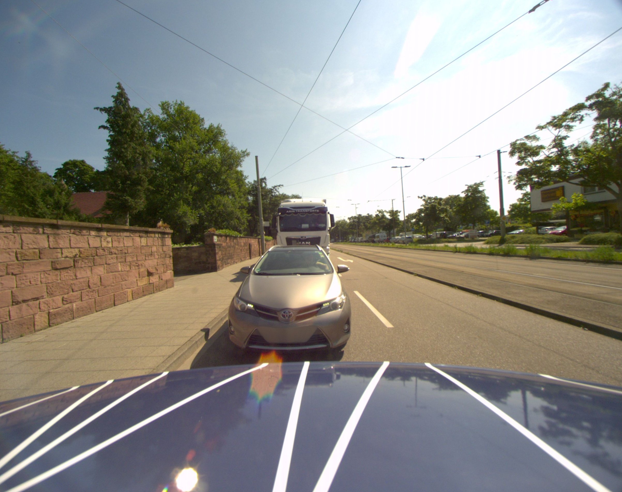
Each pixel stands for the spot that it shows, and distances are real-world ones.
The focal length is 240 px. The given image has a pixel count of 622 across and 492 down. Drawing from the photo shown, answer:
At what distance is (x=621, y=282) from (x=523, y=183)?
672 inches

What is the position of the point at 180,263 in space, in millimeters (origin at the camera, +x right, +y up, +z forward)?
(-7126, -967, 12693)

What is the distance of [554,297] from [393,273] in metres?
5.92

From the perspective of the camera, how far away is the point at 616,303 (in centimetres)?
506

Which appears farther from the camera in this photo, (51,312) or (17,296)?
(51,312)

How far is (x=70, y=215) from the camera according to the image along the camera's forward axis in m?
19.8

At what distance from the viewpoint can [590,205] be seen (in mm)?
22751

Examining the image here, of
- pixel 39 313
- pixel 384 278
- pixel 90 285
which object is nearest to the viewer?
pixel 39 313

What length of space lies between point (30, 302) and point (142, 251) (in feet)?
9.54

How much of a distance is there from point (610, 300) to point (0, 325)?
1138 cm

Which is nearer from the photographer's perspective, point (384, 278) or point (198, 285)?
point (198, 285)

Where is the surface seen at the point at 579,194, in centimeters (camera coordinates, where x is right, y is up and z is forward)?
(2801, 539, 2500)

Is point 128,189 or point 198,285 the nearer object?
point 198,285

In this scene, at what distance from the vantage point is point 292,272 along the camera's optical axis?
19.6ft

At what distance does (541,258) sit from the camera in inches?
452

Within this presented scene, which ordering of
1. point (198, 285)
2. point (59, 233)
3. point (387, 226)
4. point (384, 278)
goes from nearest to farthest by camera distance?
point (59, 233)
point (198, 285)
point (384, 278)
point (387, 226)

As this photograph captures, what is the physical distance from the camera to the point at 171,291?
794 cm

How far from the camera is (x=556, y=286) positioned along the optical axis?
6.85m

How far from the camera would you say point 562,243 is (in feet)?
68.7

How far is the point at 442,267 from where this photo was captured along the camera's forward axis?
11749 millimetres

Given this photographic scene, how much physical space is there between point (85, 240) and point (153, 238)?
86.2 inches

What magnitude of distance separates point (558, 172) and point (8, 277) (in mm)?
29020

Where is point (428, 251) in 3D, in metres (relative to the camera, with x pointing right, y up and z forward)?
(10.86, -0.47, 21.91)
